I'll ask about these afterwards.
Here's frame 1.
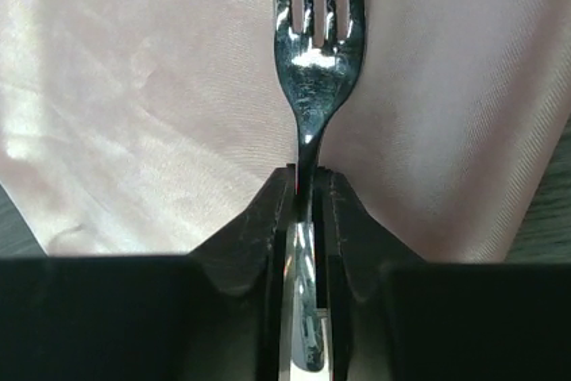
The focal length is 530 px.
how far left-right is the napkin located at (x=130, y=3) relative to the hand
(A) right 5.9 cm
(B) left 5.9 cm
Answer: (B)
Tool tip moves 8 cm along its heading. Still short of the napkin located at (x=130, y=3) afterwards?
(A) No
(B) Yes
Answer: (A)
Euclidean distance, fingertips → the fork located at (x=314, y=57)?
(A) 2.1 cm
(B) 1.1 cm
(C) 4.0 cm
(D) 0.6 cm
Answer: (C)
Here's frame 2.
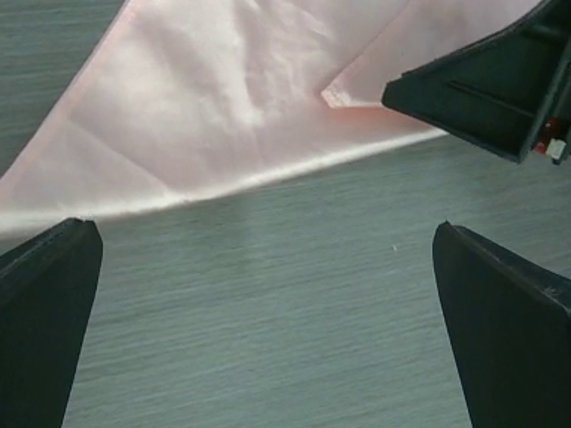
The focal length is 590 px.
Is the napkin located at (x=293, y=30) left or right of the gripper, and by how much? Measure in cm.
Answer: Right 1.4 cm
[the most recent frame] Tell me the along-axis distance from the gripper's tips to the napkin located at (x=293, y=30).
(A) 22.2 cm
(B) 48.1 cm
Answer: (A)
